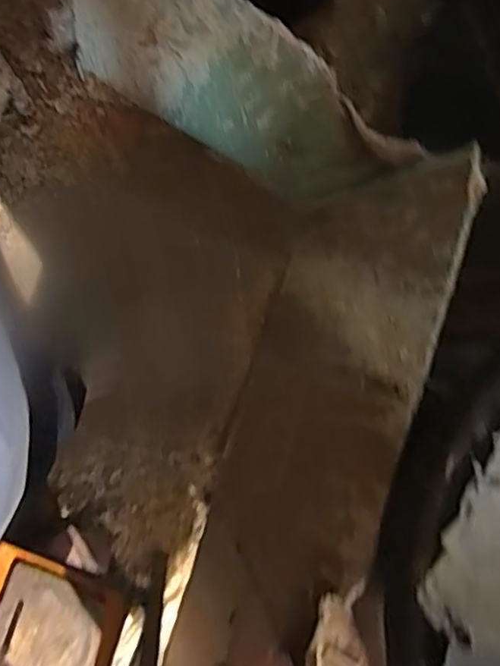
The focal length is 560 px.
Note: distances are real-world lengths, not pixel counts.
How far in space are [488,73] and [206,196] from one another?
0.644 meters

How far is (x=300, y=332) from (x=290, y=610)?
0.441 metres

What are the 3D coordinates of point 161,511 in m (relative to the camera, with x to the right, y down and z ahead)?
(-0.212, 0.361, 1.346)

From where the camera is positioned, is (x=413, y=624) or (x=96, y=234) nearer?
(x=413, y=624)

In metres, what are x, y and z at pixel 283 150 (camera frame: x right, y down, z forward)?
(0.064, -0.375, 1.104)

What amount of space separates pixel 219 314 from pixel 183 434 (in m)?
0.267

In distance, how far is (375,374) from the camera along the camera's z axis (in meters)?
0.820

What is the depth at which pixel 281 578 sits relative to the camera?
0.915m

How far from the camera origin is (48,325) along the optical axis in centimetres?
121.7

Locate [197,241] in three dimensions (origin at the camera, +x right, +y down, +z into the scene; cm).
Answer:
(-12.6, -22.1, 128.1)

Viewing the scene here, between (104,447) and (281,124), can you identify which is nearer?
(281,124)

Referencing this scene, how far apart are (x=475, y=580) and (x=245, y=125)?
78.0 cm

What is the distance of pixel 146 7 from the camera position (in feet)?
2.683

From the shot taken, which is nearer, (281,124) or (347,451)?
(347,451)

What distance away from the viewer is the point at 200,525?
129.0 centimetres

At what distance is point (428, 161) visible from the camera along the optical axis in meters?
0.850

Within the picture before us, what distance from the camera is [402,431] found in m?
0.735

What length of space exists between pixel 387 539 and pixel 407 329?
0.236m

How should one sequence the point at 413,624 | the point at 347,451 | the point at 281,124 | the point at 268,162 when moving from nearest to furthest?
the point at 413,624 < the point at 347,451 < the point at 281,124 < the point at 268,162

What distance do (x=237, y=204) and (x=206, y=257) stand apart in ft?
0.509

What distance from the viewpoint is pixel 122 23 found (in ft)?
2.912

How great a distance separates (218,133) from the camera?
3.783ft

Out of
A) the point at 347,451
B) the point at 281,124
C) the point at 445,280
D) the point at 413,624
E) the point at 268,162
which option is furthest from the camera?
the point at 268,162
